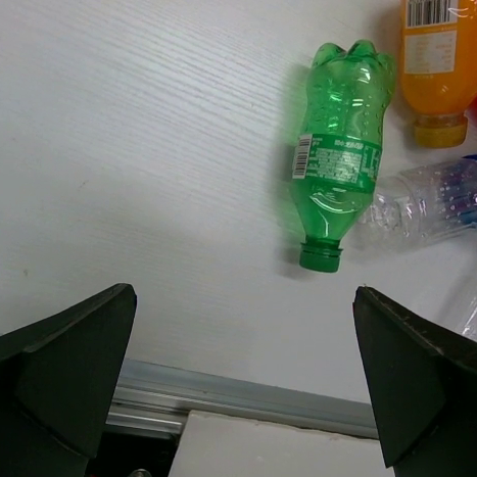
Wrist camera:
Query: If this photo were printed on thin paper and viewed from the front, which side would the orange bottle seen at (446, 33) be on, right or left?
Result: right
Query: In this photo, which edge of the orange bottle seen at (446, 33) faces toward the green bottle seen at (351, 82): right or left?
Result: left
